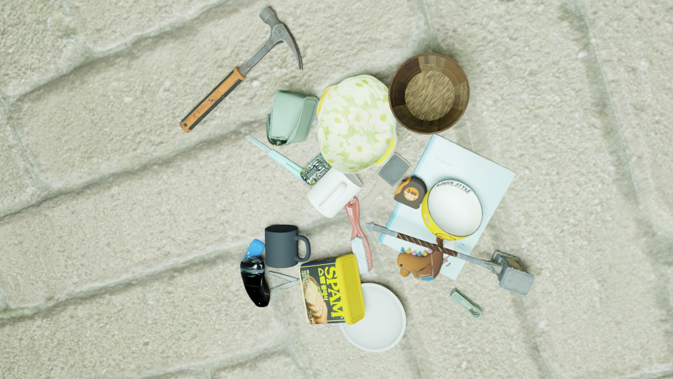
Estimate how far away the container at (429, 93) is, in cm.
87.3
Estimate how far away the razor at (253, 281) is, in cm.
106.5
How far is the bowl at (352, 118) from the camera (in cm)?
93.9
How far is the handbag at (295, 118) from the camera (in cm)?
95.7
